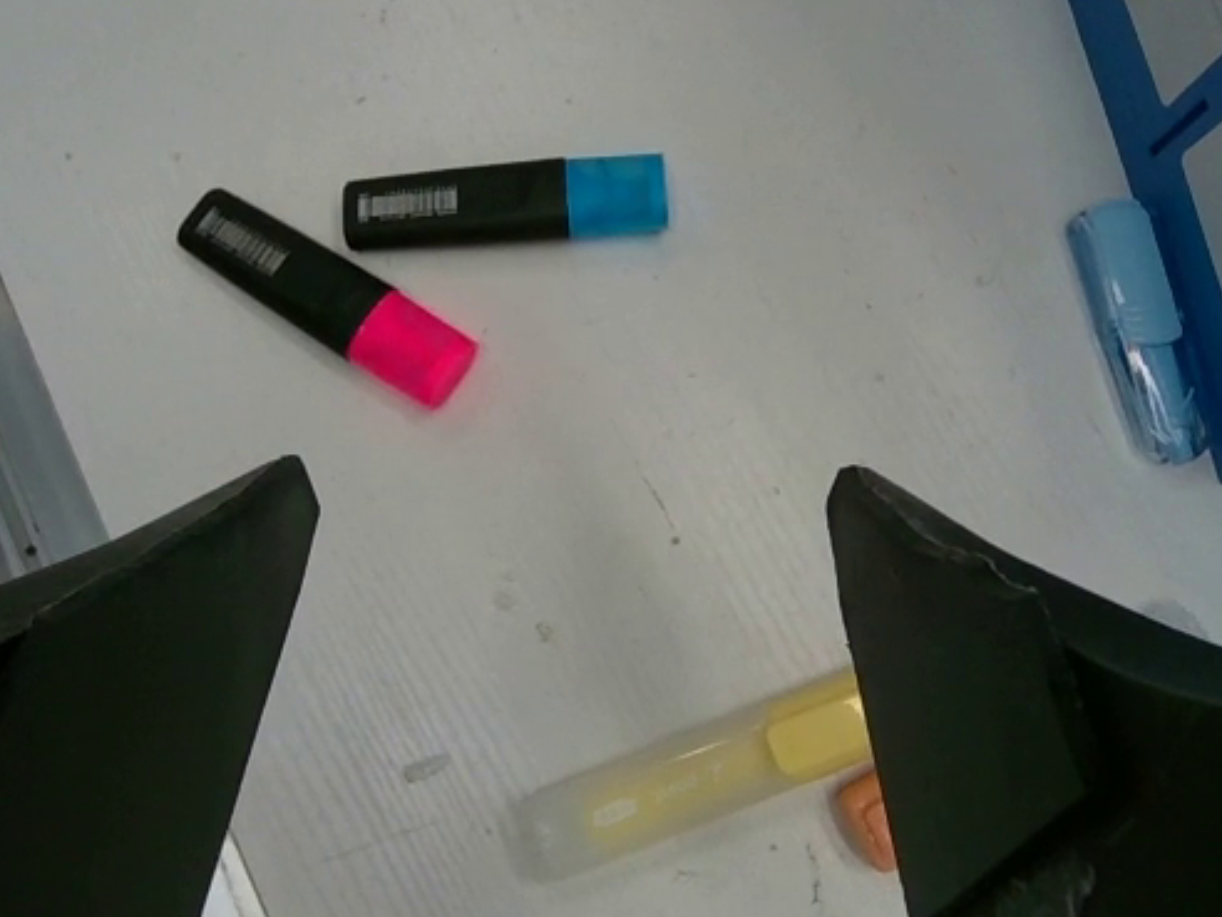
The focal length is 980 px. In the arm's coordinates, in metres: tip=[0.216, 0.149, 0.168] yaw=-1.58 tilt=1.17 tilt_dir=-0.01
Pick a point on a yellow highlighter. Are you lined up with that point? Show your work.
Yellow highlighter: at (803, 736)
Where the gripper would land if it went straight down: (585, 577)
Error right in the image ≈ 0.061 m
Error up in the image ≈ -0.043 m
Image right, in the arm's axes = (cos(yaw), sin(yaw)) = (cos(-1.58), sin(-1.58)) = (-0.009, -1.000)
Image up, in the arm's axes = (-sin(yaw), cos(yaw)) = (1.000, -0.009)
Move = error right * image right + error up * image up = 0.061 * (-0.009, -1.000) + (-0.043) * (1.000, -0.009) = (-0.044, -0.061) m
Goal = tip + move = (0.216, 0.149) + (-0.044, -0.061) = (0.172, 0.088) m
Length of the move = sqrt((-0.044)^2 + (-0.061)^2) = 0.075 m
Lined up (within 0.02 m)? 0.075 >= 0.02, so no
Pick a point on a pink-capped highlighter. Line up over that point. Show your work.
Pink-capped highlighter: at (269, 259)
Where the gripper would land if it went straight down: (585, 577)
Error right in the image ≈ -0.103 m
Error up in the image ≈ 0.096 m
Image right, in the arm's axes = (cos(yaw), sin(yaw)) = (cos(-1.58), sin(-1.58)) = (-0.009, -1.000)
Image up, in the arm's axes = (-sin(yaw), cos(yaw)) = (1.000, -0.009)
Move = error right * image right + error up * image up = -0.103 * (-0.009, -1.000) + 0.096 * (1.000, -0.009) = (0.097, 0.102) m
Goal = tip + move = (0.216, 0.149) + (0.097, 0.102) = (0.313, 0.251) m
Length of the move = sqrt(0.097^2 + 0.102^2) = 0.141 m
Lined up before the move (within 0.02 m)? 0.141 >= 0.02, so no
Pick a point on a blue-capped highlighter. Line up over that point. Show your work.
Blue-capped highlighter: at (1123, 284)
Where the gripper would land if it went straight down: (585, 577)
Error right in the image ≈ 0.168 m
Error up in the image ≈ 0.092 m
Image right, in the arm's axes = (cos(yaw), sin(yaw)) = (cos(-1.58), sin(-1.58)) = (-0.009, -1.000)
Image up, in the arm's axes = (-sin(yaw), cos(yaw)) = (1.000, -0.009)
Move = error right * image right + error up * image up = 0.168 * (-0.009, -1.000) + 0.092 * (1.000, -0.009) = (0.090, -0.169) m
Goal = tip + move = (0.216, 0.149) + (0.090, -0.169) = (0.306, -0.020) m
Length of the move = sqrt(0.090^2 + (-0.169)^2) = 0.191 m
Lined up before the move (within 0.02 m)? 0.191 >= 0.02, so no
